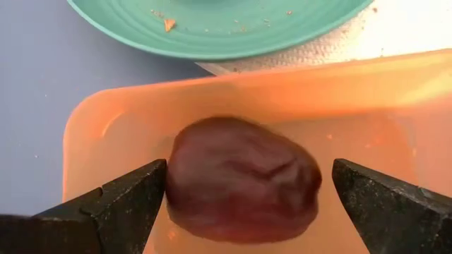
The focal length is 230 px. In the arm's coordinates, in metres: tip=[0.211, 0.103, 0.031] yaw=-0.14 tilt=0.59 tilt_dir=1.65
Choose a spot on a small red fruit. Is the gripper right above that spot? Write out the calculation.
Small red fruit: pixel (243, 179)
Going straight down, the gripper lands at: (249, 167)
Gap right in the picture ~ -0.001 m
Gap up in the picture ~ -0.005 m
Picture right, in the arm's axes = (cos(yaw), sin(yaw)) = (cos(-0.14), sin(-0.14)) = (0.990, -0.140)
Picture up, in the arm's axes = (-sin(yaw), cos(yaw)) = (0.140, 0.990)
Move = gap right * picture right + gap up * picture up = -0.001 * (0.990, -0.140) + (-0.005) * (0.140, 0.990) = (-0.002, -0.005) m
New position = tip + move = (0.211, 0.103) + (-0.002, -0.005) = (0.209, 0.098) m
Distance to move = sqrt((-0.002)**2 + (-0.005)**2) = 0.005 m
Lined up (within 0.02 m)? 0.005 < 0.02, so yes
